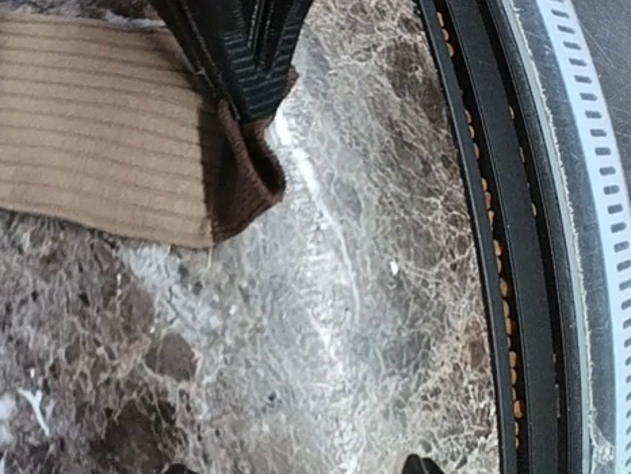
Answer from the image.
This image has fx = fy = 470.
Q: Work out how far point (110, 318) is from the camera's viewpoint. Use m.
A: Close to 0.141 m.
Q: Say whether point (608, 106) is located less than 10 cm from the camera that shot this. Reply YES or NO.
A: NO.
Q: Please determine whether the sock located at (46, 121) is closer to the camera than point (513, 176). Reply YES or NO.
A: YES.
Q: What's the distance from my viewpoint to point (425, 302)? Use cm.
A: Depth: 18.0 cm.
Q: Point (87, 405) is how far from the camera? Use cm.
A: The depth is 13.4 cm.
